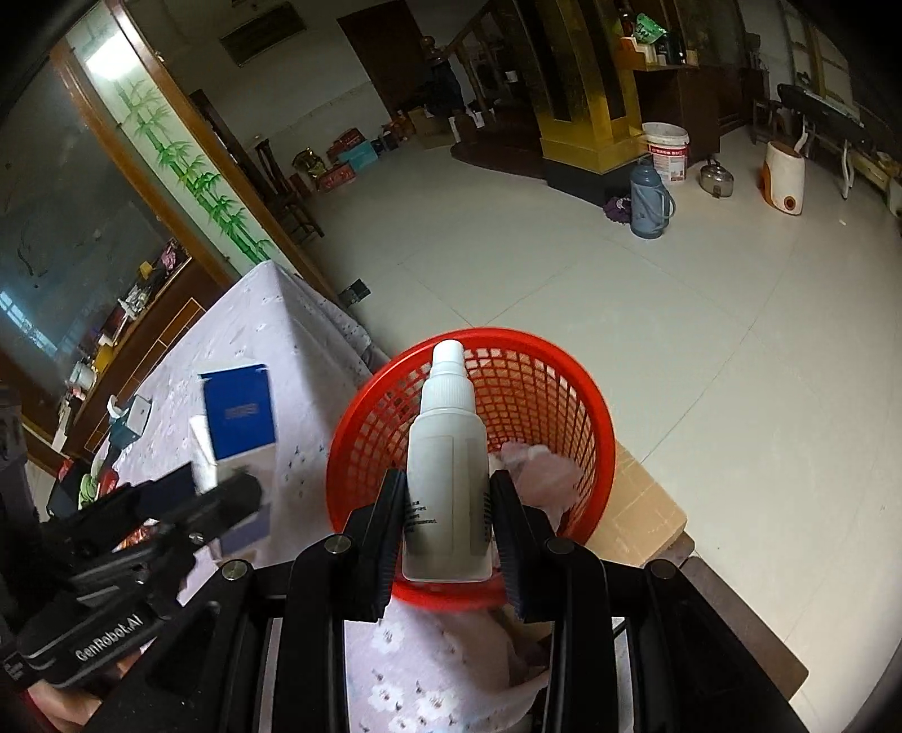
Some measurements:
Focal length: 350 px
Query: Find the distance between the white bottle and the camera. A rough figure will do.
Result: 0.10 m
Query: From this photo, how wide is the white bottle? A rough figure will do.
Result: 0.03 m
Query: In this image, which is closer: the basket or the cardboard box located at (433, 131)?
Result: the basket
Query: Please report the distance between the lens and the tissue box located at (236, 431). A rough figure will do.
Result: 0.12 m
